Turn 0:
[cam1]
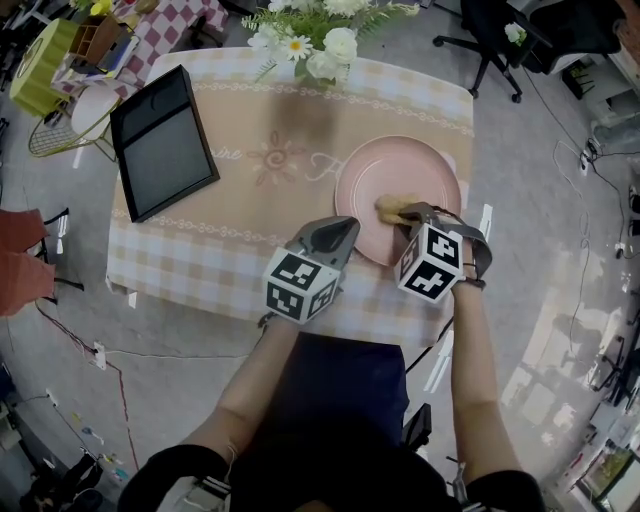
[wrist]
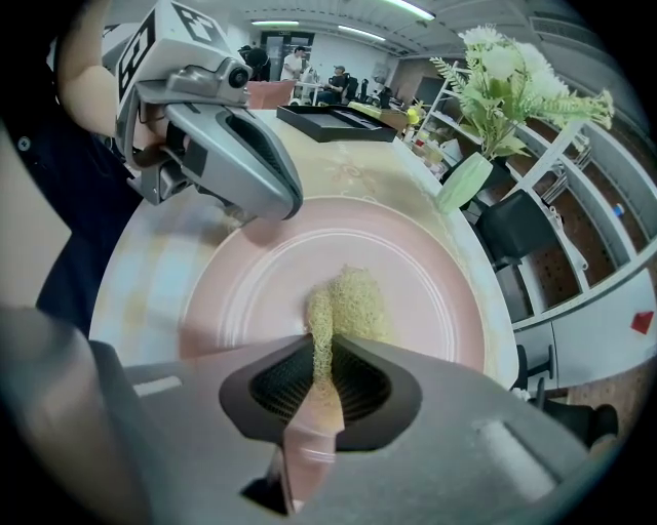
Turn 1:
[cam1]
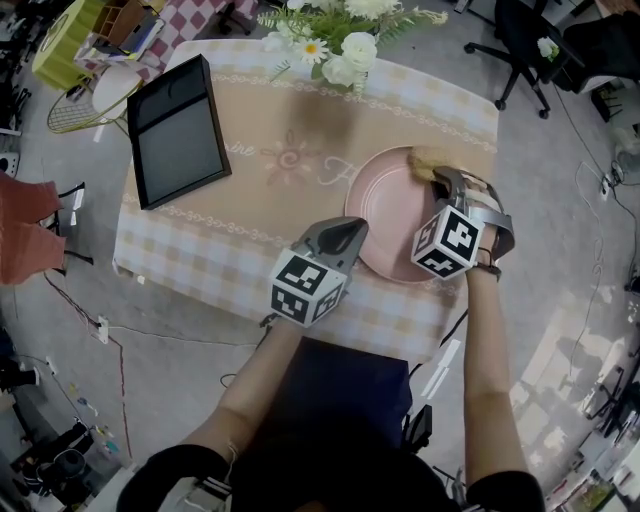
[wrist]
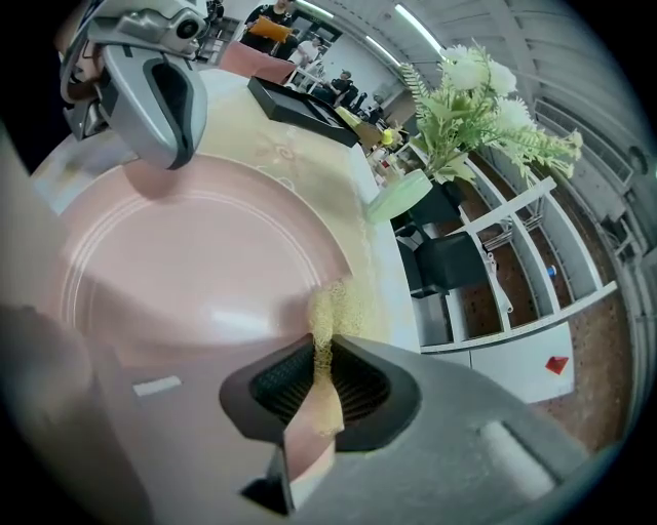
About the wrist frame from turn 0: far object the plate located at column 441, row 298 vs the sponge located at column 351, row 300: The plate.
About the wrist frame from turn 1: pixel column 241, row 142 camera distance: 177 millimeters.
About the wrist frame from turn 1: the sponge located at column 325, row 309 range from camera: 113 millimeters.
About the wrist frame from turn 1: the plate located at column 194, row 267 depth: 95 millimeters.
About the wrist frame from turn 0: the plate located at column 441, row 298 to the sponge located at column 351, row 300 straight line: 107 millimeters.
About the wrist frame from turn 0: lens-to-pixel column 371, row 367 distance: 62 millimeters.
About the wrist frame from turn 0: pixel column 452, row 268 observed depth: 141 millimeters.
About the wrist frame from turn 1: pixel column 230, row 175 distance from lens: 119 millimeters.
